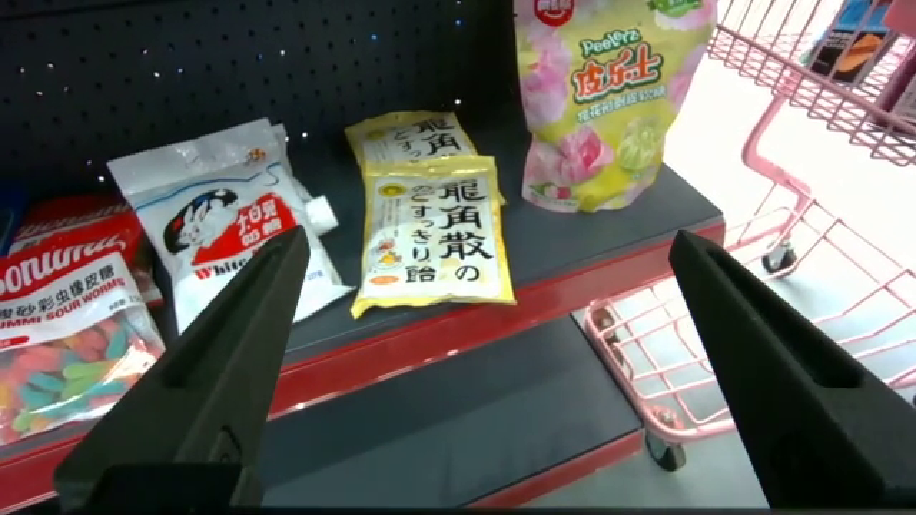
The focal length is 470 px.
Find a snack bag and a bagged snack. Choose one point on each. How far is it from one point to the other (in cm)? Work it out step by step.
Snack bag: pixel (434, 249), depth ≈ 40.2 cm
Bagged snack: pixel (208, 190), depth ≈ 41.4 cm
Offset in the image plane ≈ 20.8 cm
Depth offset = 41.4 − 40.2 = 1.2 cm
Total distance = √(offset in the image plane² + depth offset²) = √(20.8² + 1.2²) = 20.8 cm
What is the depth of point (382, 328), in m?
0.378
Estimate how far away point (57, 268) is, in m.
0.358
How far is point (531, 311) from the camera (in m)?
0.427
